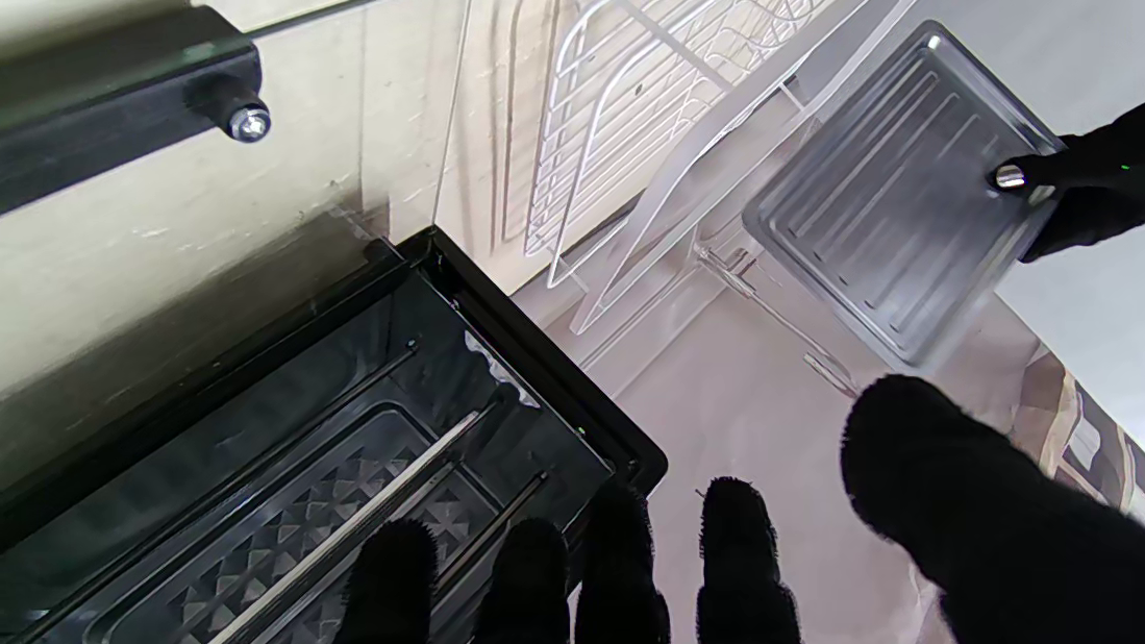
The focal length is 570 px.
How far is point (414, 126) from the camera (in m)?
0.251
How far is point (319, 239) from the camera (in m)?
0.261
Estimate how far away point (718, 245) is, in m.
0.775
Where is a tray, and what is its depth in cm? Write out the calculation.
Location: (896, 198)
Endpoints: (831, 116), (1000, 276)
Size in the image = √((1000 - 831)² + (276 - 116)²) = 233 px
Real size ≈ 16.5 cm
Depth = focal length · real size / size in the image = 570 · 16.5 / 233 = 40.4 cm
